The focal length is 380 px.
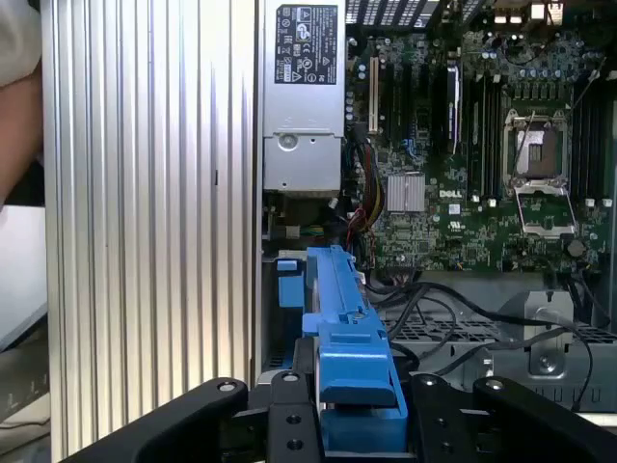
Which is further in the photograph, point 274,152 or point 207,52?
point 207,52

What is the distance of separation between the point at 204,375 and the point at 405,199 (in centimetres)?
32.6

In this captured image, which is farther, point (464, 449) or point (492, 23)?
point (492, 23)

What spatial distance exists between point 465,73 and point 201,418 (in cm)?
46.5

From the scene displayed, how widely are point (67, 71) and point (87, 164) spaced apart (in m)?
0.12

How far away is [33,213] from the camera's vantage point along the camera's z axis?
565 millimetres

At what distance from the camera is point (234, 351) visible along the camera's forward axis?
0.47m

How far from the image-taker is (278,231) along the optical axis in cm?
34.0

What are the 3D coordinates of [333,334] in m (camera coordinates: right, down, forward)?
(0.007, 0.028, 0.111)

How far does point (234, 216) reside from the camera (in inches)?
18.48

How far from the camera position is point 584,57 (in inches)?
17.31

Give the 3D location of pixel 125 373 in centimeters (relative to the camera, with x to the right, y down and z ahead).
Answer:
(-23.0, 17.3, 47.8)

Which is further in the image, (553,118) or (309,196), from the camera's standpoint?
(553,118)

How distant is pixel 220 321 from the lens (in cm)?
47.3

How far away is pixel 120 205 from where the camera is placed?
47.2 cm

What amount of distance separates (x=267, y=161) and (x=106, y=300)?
310 mm

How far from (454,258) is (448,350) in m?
0.12

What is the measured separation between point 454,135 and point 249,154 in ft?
0.78

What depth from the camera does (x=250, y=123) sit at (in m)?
0.47

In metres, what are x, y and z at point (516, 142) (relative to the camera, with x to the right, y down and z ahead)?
(0.246, -0.111, 0.447)

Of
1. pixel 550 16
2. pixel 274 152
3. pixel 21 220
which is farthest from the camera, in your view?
pixel 21 220

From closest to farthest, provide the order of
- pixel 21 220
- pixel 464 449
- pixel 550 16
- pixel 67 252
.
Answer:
pixel 464 449, pixel 550 16, pixel 67 252, pixel 21 220

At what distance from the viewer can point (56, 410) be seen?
0.48 metres
